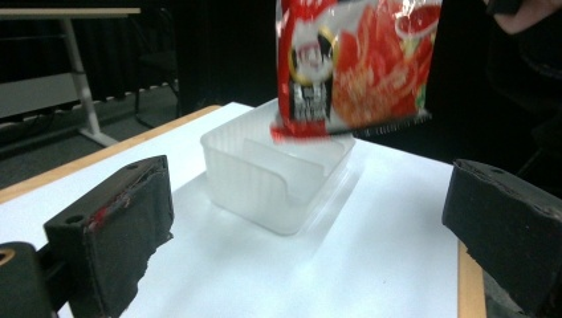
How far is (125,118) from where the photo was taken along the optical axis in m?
2.061

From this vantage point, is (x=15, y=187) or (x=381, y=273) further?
(x=15, y=187)

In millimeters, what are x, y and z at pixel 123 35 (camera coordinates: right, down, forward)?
(-1221, -966, 2217)

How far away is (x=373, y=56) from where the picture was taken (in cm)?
20.9

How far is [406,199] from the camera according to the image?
42.9 cm

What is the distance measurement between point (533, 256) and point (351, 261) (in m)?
0.271

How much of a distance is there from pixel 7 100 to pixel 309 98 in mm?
1781

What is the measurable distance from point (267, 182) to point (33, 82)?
171.6 cm

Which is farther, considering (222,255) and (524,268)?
(222,255)

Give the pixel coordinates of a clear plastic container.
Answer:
(279, 175)

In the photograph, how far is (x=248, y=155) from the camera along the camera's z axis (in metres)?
0.421

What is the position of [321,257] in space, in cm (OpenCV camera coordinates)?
(4.5, 11.0, 32.1)

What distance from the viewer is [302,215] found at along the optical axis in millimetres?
331

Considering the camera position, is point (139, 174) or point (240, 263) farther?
point (240, 263)

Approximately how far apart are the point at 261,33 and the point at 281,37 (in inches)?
48.27

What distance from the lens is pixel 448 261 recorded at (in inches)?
13.05

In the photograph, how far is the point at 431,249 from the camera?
34.5cm

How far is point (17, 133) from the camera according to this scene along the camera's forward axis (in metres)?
1.750
